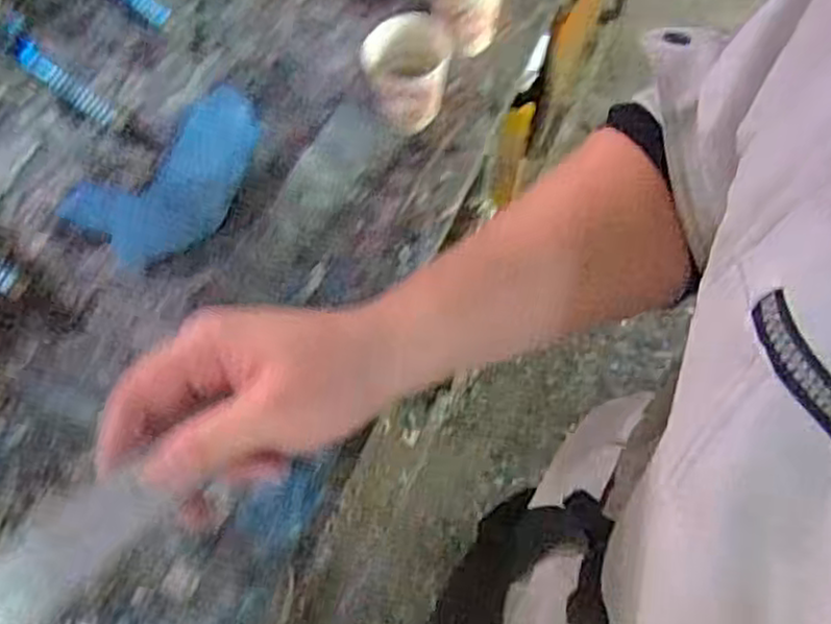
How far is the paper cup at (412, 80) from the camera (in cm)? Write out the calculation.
Endpoints: (406, 11), (406, 135)
Physical size ≈ 11.1 cm
Size in the image = 135 − 11 = 124 px
Focal length ≈ 750 px
Depth = focal length × physical size / size in the image = 750 × 11.1 / 124 = 67.1 cm
